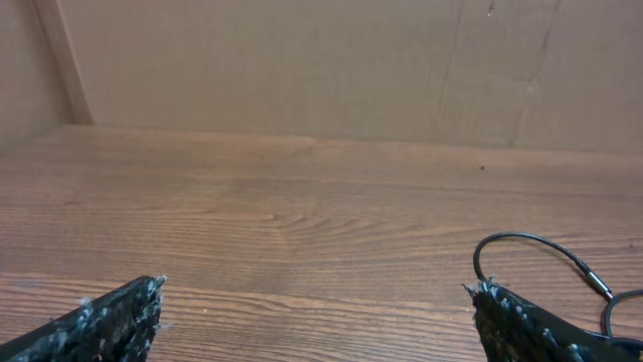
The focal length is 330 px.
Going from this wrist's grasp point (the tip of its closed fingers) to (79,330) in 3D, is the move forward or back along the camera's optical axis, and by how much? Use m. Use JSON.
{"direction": "back", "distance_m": 0.029}

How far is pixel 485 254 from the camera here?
34.9cm

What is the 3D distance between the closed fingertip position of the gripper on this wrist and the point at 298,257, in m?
0.25

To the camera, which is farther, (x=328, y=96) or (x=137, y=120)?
(x=137, y=120)

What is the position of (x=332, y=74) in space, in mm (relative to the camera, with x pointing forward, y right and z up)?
(569, 16, 186)

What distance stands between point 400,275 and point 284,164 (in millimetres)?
267

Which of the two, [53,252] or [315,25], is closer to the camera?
[53,252]

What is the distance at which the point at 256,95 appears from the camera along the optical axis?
1.954 feet

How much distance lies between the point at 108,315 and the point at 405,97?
22.43 inches

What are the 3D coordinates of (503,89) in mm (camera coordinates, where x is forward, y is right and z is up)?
(560, 312, 158)

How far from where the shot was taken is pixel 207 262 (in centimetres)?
33.1

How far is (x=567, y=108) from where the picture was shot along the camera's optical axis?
0.57m

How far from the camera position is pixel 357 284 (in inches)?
12.27

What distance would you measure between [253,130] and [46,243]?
365mm

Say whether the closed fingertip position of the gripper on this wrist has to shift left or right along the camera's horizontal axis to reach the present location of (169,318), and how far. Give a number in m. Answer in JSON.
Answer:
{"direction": "left", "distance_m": 0.129}

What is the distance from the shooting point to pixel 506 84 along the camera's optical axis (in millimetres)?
556

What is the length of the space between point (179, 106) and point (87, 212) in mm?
285

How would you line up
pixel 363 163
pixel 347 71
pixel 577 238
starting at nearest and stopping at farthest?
1. pixel 577 238
2. pixel 363 163
3. pixel 347 71

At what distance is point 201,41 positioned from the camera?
558 millimetres

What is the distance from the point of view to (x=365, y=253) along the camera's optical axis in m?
0.35

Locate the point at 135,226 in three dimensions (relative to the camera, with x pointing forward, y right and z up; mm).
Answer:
(377, -219, -52)

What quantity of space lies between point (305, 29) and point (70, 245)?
444 millimetres

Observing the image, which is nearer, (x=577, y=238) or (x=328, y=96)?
(x=577, y=238)

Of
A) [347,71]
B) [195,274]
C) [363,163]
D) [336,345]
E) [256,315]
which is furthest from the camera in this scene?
[347,71]

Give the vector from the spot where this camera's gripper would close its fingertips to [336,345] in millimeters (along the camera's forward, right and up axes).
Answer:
(161, 11, -95)

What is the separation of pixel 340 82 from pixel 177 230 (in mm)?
364

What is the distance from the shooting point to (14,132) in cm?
56.6
